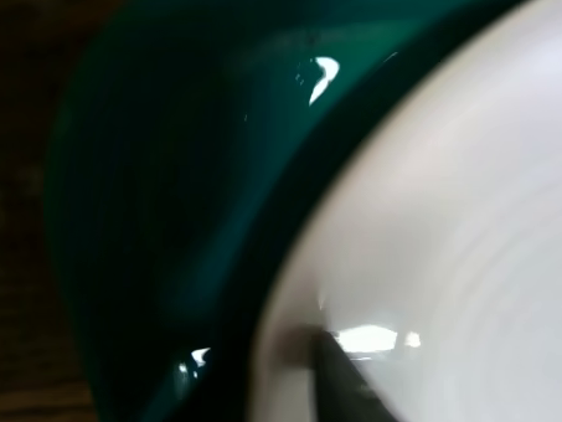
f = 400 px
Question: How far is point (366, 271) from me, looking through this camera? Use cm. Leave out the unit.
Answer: 9.2

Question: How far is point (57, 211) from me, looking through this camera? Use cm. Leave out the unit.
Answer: 8.4

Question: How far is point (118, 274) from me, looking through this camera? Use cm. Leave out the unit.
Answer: 8.8

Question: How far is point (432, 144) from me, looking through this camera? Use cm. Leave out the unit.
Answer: 8.6

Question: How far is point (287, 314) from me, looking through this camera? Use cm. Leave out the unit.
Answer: 9.3

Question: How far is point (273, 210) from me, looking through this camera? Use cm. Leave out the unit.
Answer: 8.7

